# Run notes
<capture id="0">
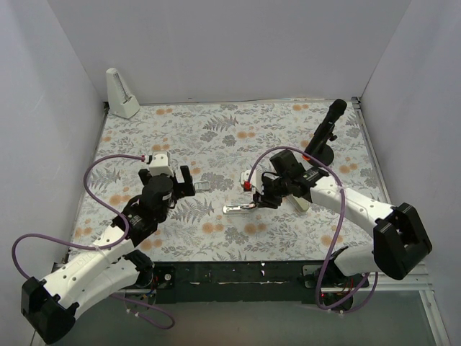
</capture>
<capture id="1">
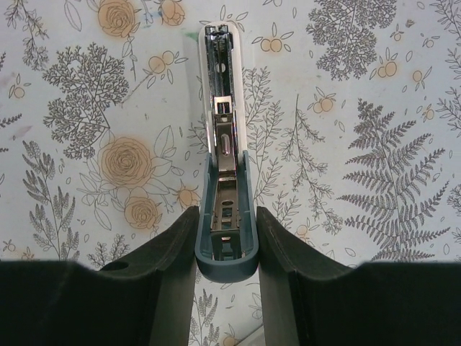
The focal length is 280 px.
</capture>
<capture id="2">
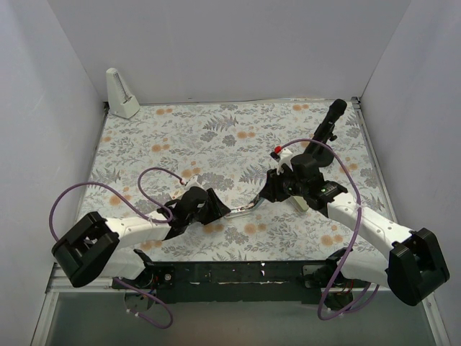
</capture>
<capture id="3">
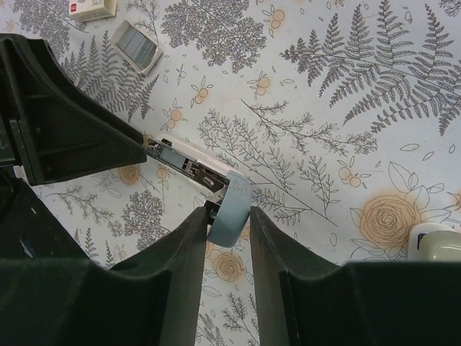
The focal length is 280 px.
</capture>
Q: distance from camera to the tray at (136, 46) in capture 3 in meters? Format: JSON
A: {"estimate_m": 0.305}
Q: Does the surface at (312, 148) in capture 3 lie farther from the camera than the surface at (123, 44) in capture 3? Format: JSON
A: {"estimate": false}
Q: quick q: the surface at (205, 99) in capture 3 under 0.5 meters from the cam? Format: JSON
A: {"estimate": true}
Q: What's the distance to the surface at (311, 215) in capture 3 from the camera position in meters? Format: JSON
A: {"estimate_m": 0.236}
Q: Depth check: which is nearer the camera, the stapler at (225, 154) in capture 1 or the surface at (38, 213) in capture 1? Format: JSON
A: {"estimate": "stapler at (225, 154) in capture 1"}
